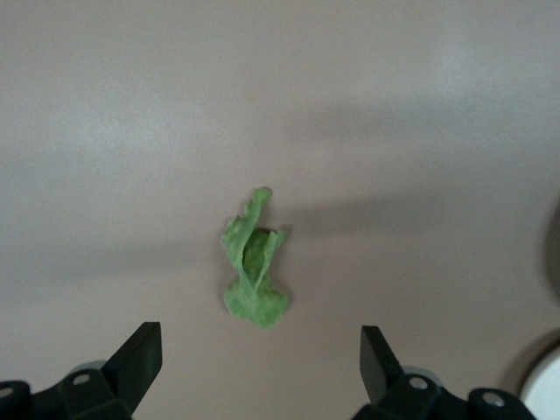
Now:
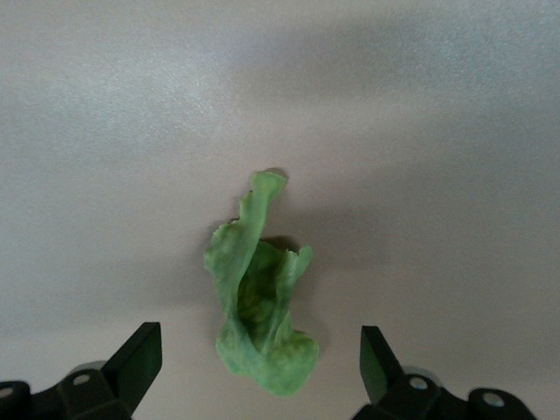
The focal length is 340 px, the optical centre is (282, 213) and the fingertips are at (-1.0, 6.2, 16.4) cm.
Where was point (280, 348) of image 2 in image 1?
[264, 291]
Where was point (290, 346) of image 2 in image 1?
[269, 293]
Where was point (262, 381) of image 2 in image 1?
[253, 310]
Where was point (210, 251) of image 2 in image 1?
[226, 233]
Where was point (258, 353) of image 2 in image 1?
[252, 288]
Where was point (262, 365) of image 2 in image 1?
[254, 297]
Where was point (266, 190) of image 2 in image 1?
[260, 198]
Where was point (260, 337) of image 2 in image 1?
[254, 280]
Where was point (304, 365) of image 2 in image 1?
[278, 304]
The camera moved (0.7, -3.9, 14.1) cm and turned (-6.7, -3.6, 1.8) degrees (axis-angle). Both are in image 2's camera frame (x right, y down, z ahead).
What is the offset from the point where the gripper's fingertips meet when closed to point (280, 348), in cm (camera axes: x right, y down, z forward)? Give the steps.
Same point in image 1: (264, 291)
Lens distortion: small
With the camera's turn undone = (264, 291) rotated by (6.7, 3.6, -1.8) degrees = (287, 250)
Disparity in y = 250 - 348 = -98 px
Pixels from centre = 250 - 213 = 37 px
Depth = (focal length * move down - pixels from centre * move ahead) / disparity = (340 * (-3.9) - 37 * 14.1) / (-98) = (-1326 - 521.7) / (-98) = -1847.7 / (-98) = 18.9 cm
Right of the camera = (x - centre x) * depth / focal length = (280 - 282) * 18.9 / 340 = -0.1 cm
Down from the camera = (y - centre y) * depth / focal length = (348 - 213) * 18.9 / 340 = 7.5 cm
From the fingertips = (right, down, depth) - fingertips = (-0.1, 7.5, 18.9) - (-1.0, 6.2, 16.4) = (0.9, 1.3, 2.5) cm
Between the fingers? no
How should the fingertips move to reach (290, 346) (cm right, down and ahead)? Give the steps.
Same point in image 1: (269, 293)
Lens distortion: small
With the camera's turn undone = (269, 293) rotated by (6.7, 3.6, -1.8) degrees = (292, 252)
Disparity in y = 252 - 346 = -94 px
Pixels from centre = 252 - 213 = 39 px
Depth = (focal length * move down - pixels from centre * move ahead) / disparity = (340 * (-3.9) - 39 * 14.1) / (-94) = (-1326 - 549.9) / (-94) = -1875.9 / (-94) = 20.0 cm
Right of the camera = (x - centre x) * depth / focal length = (290 - 282) * 20.0 / 340 = 0.5 cm
Down from the camera = (y - centre y) * depth / focal length = (346 - 213) * 20.0 / 340 = 7.8 cm
From the fingertips = (right, down, depth) - fingertips = (0.5, 7.8, 20.0) - (-1.0, 6.2, 16.4) = (1.5, 1.6, 3.6) cm
Between the fingers? no
